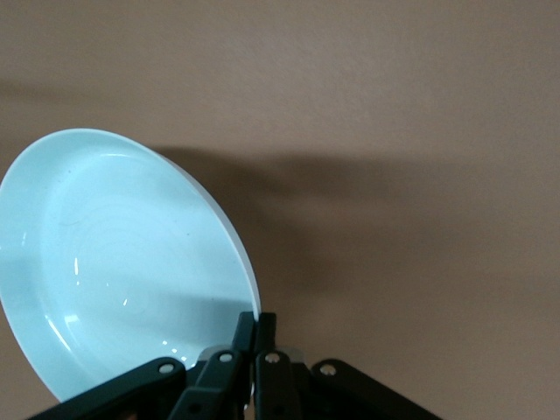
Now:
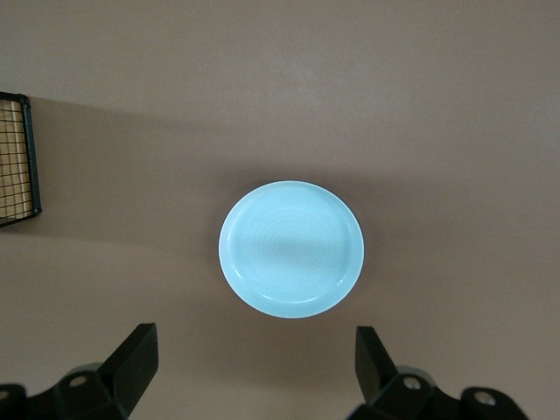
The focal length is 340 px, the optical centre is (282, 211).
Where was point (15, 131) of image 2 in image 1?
out of view
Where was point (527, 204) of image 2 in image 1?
out of view
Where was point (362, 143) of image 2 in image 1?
[314, 117]
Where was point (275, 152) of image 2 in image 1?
[170, 135]
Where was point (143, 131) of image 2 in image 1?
out of view
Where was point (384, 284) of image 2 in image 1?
[357, 343]
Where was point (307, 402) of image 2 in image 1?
out of view
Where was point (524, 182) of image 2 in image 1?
out of view
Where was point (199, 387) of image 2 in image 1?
out of view
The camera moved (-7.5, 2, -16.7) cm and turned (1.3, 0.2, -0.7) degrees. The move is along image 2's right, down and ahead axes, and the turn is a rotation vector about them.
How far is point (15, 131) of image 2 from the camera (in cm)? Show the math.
In image 1: out of view, so can't triangulate
Estimated depth ~ 41.7 cm
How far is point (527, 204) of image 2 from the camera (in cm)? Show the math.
In image 1: out of view, so can't triangulate
Estimated depth ~ 41.1 cm
